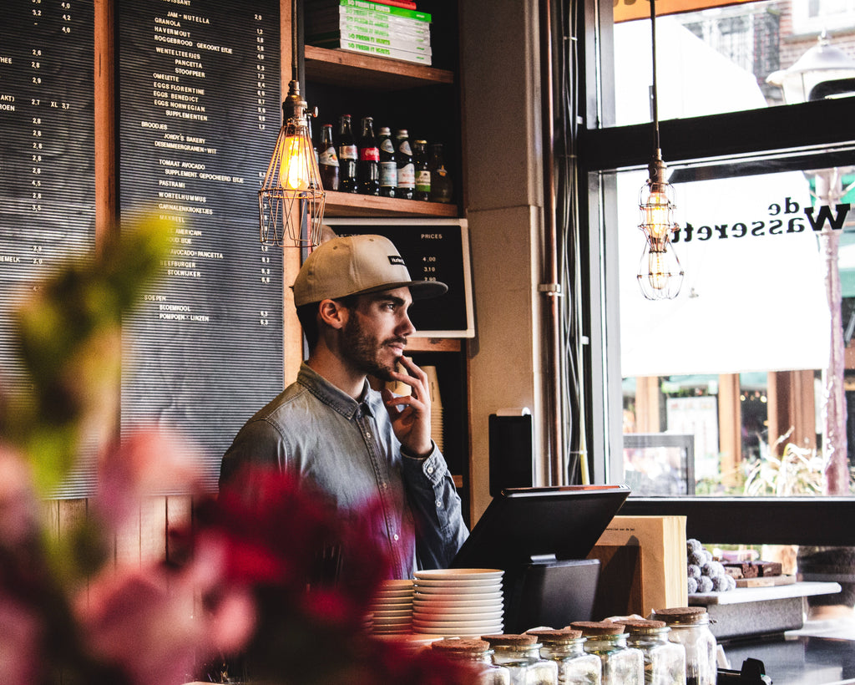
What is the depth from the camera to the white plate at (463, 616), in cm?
304.5
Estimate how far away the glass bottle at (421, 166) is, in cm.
490.9
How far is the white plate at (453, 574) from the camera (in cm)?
309.3
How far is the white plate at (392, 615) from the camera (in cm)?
311.4
